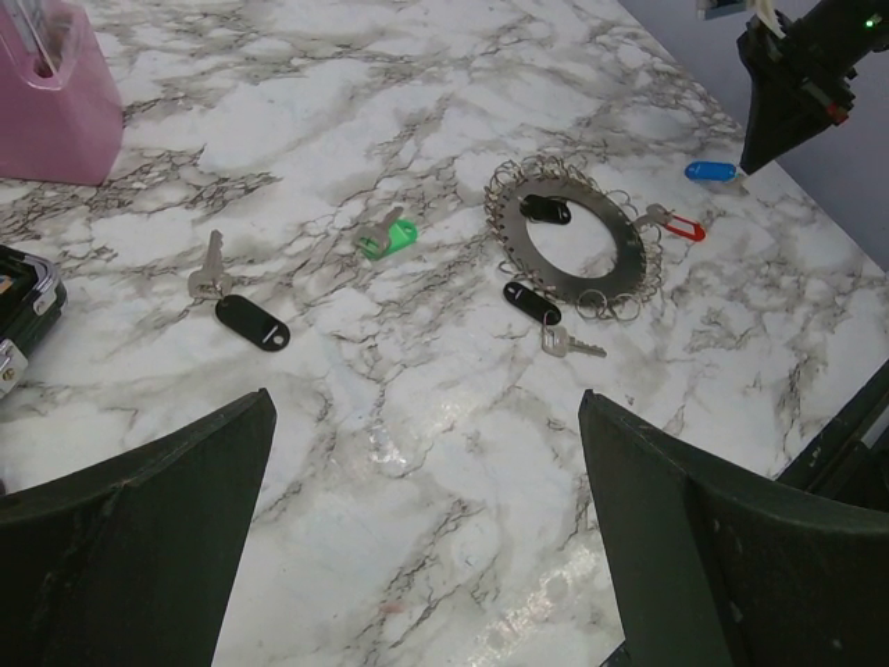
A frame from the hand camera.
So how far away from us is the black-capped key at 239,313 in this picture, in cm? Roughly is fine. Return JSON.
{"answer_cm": 33}
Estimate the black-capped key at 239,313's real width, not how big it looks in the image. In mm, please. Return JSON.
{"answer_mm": 20}
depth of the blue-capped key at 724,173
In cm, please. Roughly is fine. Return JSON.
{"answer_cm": 56}
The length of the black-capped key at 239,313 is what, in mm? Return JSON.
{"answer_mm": 48}
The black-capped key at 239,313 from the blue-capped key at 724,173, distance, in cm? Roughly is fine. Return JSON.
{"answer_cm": 49}
